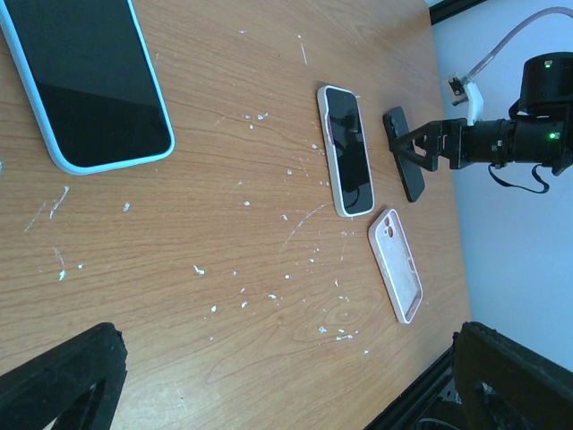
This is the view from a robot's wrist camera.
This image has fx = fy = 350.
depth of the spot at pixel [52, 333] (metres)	0.185
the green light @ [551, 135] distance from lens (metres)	0.401
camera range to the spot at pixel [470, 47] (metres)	0.758
